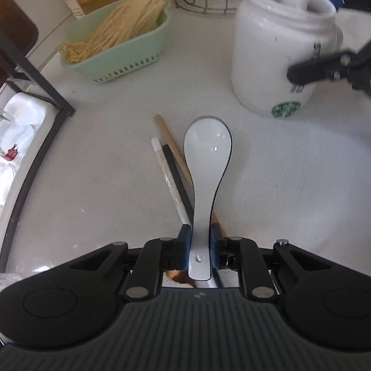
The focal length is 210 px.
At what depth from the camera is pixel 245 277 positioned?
0.224 feet

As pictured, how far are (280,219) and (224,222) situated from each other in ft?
0.167

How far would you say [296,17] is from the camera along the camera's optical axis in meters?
0.091

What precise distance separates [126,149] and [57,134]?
0.363 feet

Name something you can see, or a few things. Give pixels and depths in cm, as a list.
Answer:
- white speckled desk (301,186): 18.2 cm
- white ceramic spoon (207,148): 17.6 cm
- round green logo (286,110): 18.4 cm

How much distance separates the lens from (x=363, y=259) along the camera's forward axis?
0.152m

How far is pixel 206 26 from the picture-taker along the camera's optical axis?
0.254 metres

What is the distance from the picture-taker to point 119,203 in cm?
20.2

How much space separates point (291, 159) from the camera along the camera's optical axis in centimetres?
19.0

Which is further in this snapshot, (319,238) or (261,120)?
(261,120)

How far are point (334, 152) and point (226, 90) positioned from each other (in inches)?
5.45

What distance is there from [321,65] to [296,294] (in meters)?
0.139

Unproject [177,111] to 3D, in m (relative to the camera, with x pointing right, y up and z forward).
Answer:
(-0.010, 0.079, 0.219)

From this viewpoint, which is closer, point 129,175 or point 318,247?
point 318,247

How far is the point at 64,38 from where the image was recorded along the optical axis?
0.671 feet

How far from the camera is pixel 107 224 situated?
0.651 feet

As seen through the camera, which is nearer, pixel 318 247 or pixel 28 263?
pixel 318 247

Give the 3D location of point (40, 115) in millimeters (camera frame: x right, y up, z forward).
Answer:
(-198, 92, 228)
